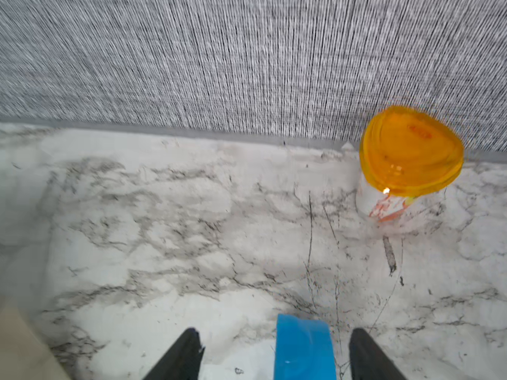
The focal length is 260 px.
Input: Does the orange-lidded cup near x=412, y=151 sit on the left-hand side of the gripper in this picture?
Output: No
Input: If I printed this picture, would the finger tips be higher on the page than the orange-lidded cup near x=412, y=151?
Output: No.
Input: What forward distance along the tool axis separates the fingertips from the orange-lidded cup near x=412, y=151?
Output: Moving straight along its axis, the tool tip reaches the level of the orange-lidded cup near x=412, y=151 after 17.8 cm.
